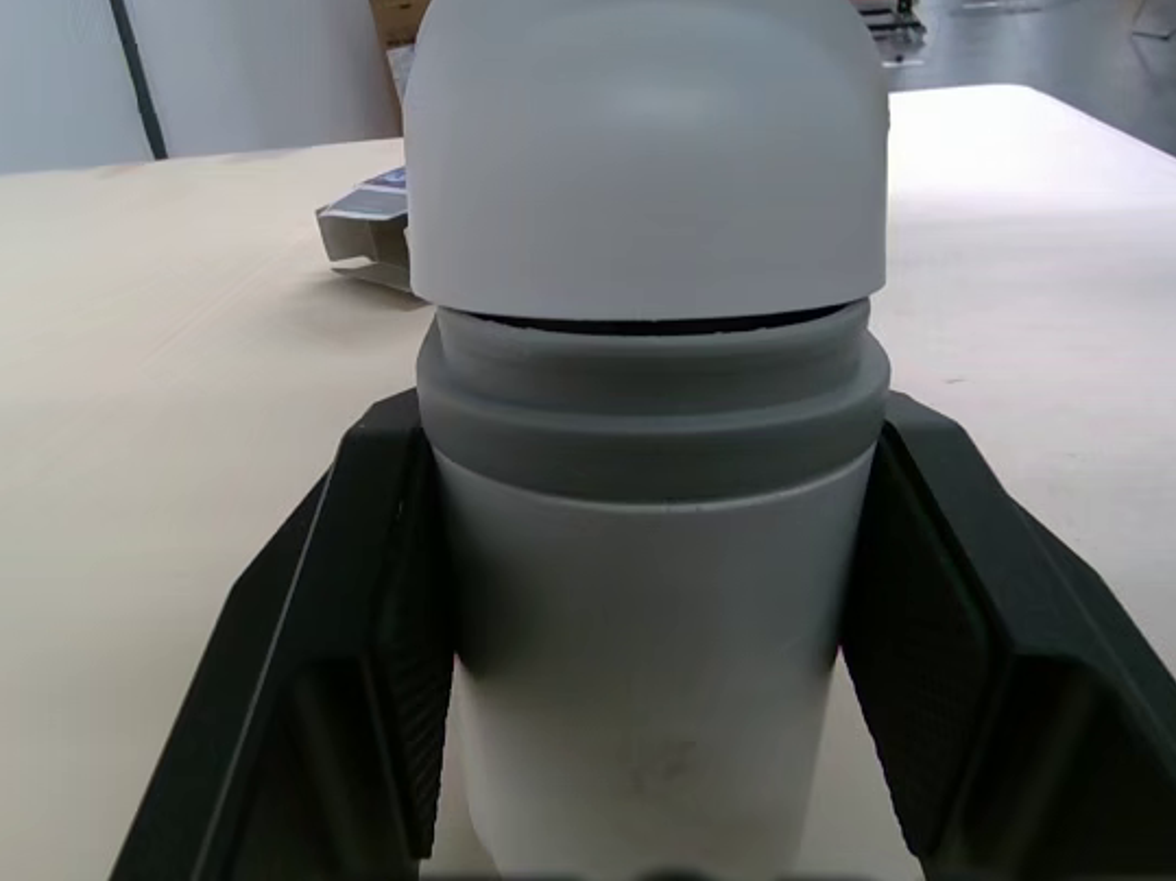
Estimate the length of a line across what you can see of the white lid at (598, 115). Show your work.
Real size ~ 3.9 cm
Edges: (406, 115), (886, 115)
Apparent size = 886 - 406 = 480 px
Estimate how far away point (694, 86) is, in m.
0.062
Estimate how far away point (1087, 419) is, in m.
0.217
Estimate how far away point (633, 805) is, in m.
0.079
